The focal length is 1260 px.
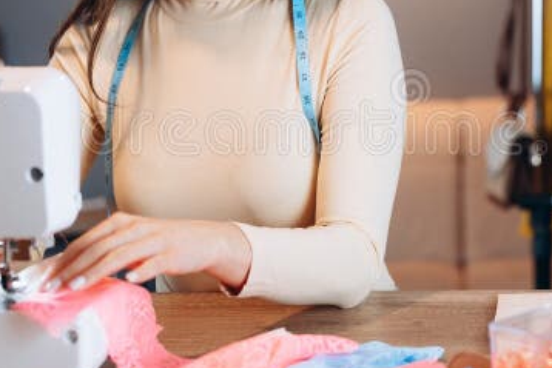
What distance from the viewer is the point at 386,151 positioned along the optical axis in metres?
1.70

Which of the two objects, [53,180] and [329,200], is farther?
[329,200]

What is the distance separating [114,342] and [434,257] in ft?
8.76

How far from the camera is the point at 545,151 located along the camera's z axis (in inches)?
117

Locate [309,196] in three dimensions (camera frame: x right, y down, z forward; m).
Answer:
(0.05, 0.02, 1.82)

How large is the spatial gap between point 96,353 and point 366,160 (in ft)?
1.73

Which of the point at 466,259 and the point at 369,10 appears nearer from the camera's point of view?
the point at 369,10

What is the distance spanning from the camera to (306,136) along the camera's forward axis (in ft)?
5.93

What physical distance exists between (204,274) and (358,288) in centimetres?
37

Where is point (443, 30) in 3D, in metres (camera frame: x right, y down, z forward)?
(0.52, -0.48, 3.89)

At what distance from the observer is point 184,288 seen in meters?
1.96

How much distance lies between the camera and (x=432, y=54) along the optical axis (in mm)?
3902

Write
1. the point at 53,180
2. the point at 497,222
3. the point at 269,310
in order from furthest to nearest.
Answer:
the point at 497,222 > the point at 269,310 > the point at 53,180

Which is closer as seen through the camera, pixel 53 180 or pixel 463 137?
pixel 53 180

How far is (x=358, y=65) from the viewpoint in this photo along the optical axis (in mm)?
1773

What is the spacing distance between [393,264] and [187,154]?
212cm

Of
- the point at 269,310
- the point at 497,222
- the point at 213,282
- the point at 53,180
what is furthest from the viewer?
the point at 497,222

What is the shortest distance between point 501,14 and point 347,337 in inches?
101

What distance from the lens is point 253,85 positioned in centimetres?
183

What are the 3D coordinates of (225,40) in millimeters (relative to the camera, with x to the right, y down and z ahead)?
(-74, -211, 1850)

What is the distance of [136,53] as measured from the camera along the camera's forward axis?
1.90 m

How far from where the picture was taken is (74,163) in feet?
4.34

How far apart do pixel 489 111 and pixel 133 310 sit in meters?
2.72
